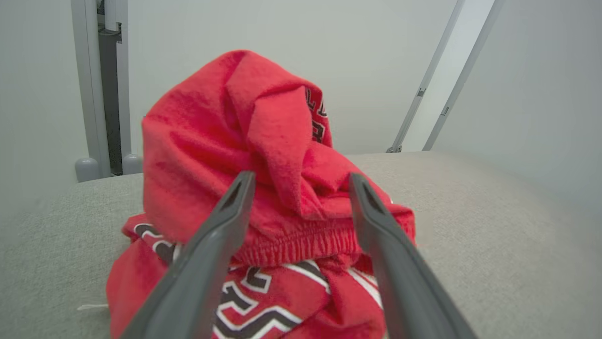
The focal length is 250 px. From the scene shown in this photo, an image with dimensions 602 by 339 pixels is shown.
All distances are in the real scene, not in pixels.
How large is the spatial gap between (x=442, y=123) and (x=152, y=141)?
107.2 cm

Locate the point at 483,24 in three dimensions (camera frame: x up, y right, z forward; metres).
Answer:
(0.503, 0.635, 0.807)

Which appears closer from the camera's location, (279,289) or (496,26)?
(279,289)

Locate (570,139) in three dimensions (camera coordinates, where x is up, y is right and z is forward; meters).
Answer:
(0.085, 0.767, 0.647)

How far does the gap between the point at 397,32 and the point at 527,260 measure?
0.770 m

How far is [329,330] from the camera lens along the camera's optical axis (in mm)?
117

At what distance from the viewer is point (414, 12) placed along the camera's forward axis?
805mm

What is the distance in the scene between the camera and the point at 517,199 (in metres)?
0.470

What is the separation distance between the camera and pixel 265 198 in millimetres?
124

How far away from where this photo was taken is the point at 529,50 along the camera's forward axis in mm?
707

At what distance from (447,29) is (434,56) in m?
0.103

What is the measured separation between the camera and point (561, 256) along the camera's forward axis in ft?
1.086

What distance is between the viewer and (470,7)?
83.7cm

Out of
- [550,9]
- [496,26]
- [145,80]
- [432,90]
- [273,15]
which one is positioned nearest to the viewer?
[145,80]

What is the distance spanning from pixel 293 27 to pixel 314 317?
24.99 inches

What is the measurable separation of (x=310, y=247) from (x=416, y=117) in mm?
1097

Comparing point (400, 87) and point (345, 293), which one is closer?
point (345, 293)

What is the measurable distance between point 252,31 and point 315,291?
1.883ft

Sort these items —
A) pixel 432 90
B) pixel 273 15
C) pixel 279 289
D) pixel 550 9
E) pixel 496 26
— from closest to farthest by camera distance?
pixel 279 289 → pixel 273 15 → pixel 550 9 → pixel 496 26 → pixel 432 90

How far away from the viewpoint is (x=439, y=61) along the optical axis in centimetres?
97.0

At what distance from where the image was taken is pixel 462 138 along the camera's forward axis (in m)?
0.900

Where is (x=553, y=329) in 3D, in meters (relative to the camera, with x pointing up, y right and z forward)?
(-0.155, 0.245, 0.217)

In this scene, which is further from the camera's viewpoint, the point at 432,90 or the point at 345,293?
the point at 432,90
